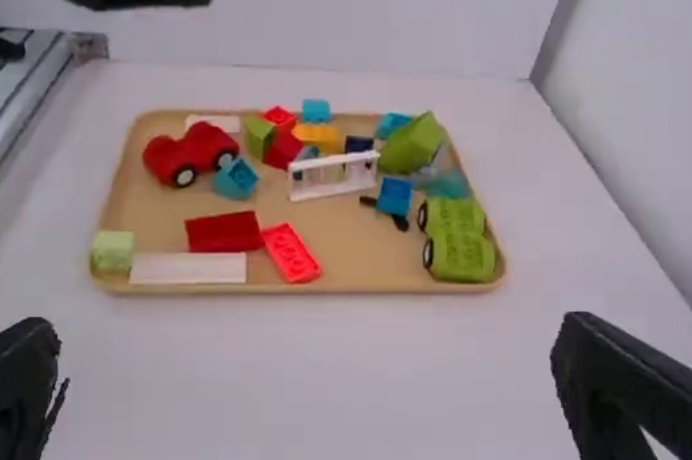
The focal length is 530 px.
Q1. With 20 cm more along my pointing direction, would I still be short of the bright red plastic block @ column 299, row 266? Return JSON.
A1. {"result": true}

